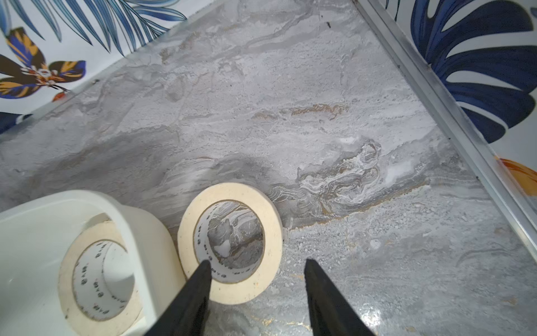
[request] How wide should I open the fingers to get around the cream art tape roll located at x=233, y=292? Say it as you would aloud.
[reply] eleven centimetres
